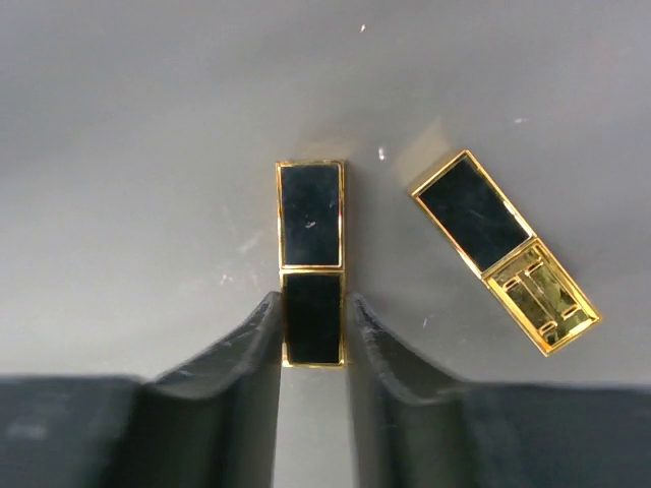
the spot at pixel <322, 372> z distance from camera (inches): 6.7
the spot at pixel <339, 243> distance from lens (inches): 5.2
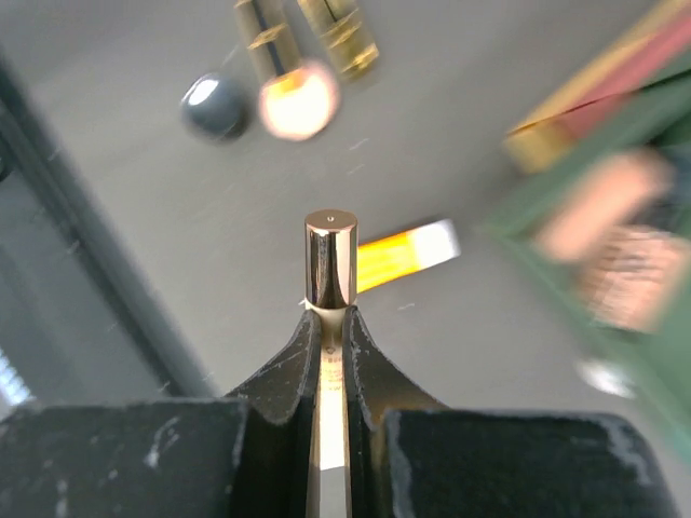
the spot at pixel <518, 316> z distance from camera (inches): 15.4
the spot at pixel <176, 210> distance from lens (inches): 14.7
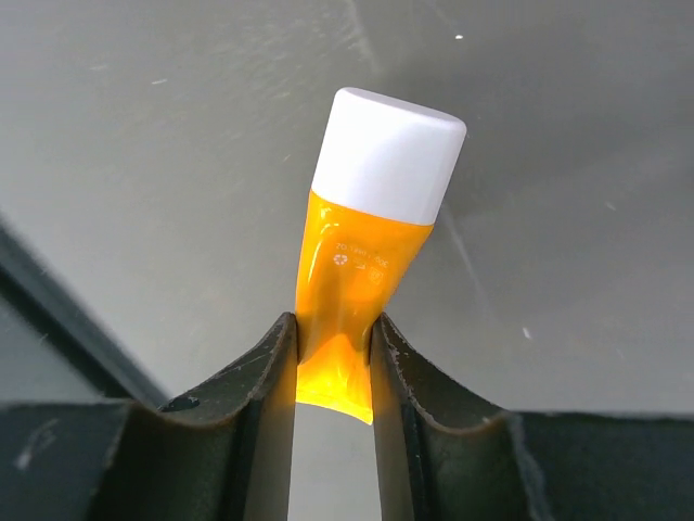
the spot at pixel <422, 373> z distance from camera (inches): 3.6
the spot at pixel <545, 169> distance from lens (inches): 6.3
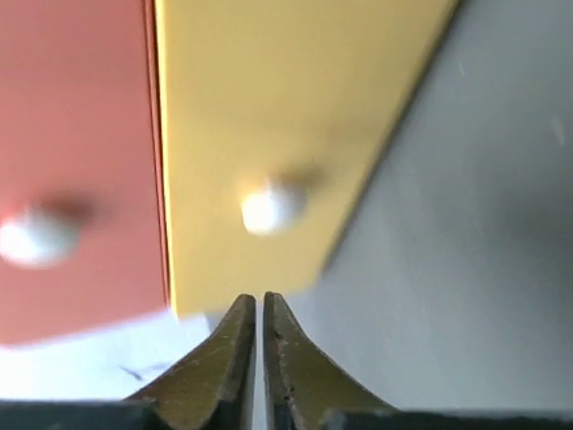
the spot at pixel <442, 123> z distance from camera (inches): 5.7
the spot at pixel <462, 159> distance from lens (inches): 5.5
